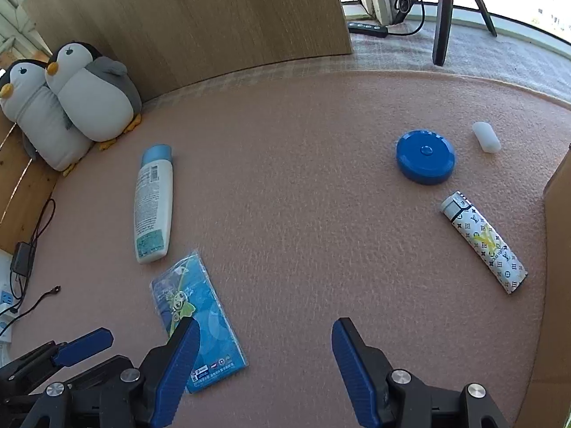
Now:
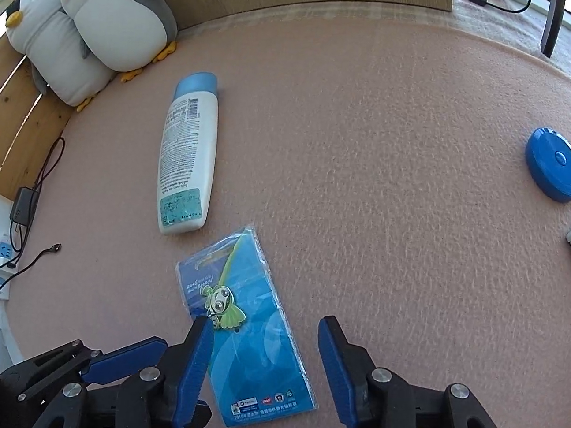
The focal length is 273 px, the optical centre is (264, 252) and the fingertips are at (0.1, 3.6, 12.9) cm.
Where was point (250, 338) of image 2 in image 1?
[199, 323]
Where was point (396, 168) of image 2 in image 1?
[289, 194]
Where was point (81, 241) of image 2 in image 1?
[75, 282]
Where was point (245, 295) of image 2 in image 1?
[194, 294]
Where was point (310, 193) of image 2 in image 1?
[233, 222]
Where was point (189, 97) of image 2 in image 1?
[151, 165]
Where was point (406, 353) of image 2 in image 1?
[305, 317]
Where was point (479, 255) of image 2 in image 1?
[353, 241]
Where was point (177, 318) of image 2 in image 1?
[153, 323]
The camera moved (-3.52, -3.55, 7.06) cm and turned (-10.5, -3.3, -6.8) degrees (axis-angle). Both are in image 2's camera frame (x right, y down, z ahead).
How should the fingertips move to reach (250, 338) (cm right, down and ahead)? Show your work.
In image 1: (199, 323)
Lens distortion: small
With the camera's turn undone = (199, 323) rotated by (10.5, 3.3, 6.8) degrees = (212, 264)
Disparity in y = 264 - 338 = -74 px
Pixels from centre = 264 - 252 = 12 px
Depth = (focal length × move down - pixels from centre × move ahead) / disparity = (273 × (-3.55) - 12 × 7.06) / (-74) = (-969.15 - 84.72) / (-74) = -1053.87 / (-74) = 14.2 cm
Right of the camera ≈ -0.8 cm
Down from the camera ≈ 4.7 cm
Offset = (right, down, depth) - fingertips = (-0.8, 4.7, 14.2) - (0.1, 3.6, 12.9) = (-0.9, 1.1, 1.3) cm
Between the fingers? maybe
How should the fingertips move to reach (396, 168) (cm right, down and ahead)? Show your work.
In image 1: (289, 194)
Lens distortion: too large to triangulate
Depth ≈ 13.9 cm
Right of the camera ≈ 7.6 cm
Down from the camera ≈ -4.9 cm
Offset = (right, down, depth) - fingertips = (7.6, -4.9, 13.9) - (0.1, 3.6, 12.9) = (7.5, -8.5, 1.0) cm
Between the fingers? no
